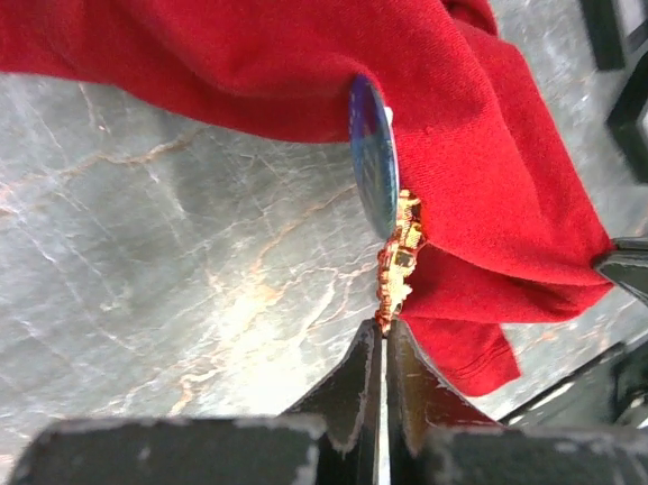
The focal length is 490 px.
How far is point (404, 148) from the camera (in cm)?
13.2
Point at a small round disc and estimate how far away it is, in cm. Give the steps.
Pixel: (372, 139)
Edge pixels: (361, 75), (386, 238)
Size in pixels = sqrt((386 - 361)**2 + (238 - 75)**2) = 165 px
Actual size ~ 4.1 cm
Depth = focal length * actual size / size in pixels = 490 * 4.1 / 165 = 12.2 cm
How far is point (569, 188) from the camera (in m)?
0.196
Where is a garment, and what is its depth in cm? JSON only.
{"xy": [246, 64], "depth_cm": 13.2}
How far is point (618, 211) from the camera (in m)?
0.356
